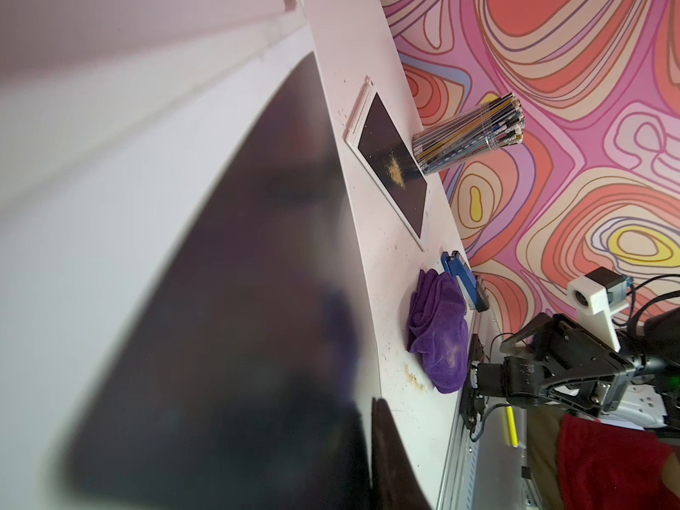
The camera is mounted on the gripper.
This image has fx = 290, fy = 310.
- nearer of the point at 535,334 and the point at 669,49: The point at 535,334
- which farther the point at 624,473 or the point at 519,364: The point at 624,473
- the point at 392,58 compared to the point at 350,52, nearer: The point at 350,52
